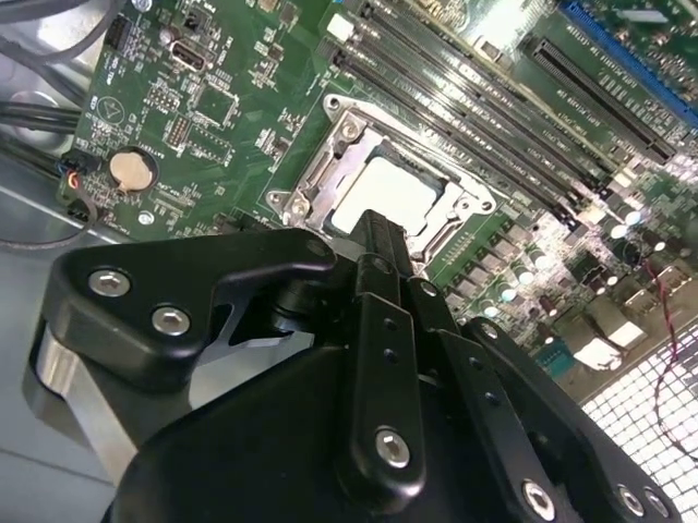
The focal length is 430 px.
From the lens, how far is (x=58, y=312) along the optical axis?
0.067 metres

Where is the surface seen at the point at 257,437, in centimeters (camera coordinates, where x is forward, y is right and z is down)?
(6.3, -1.3, 2.6)

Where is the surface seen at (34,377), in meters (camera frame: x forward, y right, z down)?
(0.076, -0.056, 0.021)

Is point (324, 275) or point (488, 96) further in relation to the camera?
point (488, 96)

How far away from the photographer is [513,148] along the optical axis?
0.210 m

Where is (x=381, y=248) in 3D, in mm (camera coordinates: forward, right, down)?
(139, 11, -3)

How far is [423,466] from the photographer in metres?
0.063

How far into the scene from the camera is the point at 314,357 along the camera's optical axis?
0.274 feet

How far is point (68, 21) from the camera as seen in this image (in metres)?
0.194

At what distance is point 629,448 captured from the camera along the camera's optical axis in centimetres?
22.3

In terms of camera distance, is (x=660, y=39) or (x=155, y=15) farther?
(x=155, y=15)

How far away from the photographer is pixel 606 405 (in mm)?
243

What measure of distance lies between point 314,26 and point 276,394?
16.6 centimetres

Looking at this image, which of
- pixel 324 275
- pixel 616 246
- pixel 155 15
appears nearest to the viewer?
pixel 324 275

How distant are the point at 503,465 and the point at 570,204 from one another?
185 mm

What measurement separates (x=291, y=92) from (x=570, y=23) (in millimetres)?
125

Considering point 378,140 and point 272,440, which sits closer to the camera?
point 272,440

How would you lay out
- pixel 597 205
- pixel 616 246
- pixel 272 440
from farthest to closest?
1. pixel 616 246
2. pixel 597 205
3. pixel 272 440

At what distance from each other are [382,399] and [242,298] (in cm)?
3.9

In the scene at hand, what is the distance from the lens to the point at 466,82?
7.60 inches

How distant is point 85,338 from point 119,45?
0.553 ft

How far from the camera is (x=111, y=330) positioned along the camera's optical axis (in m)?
0.065
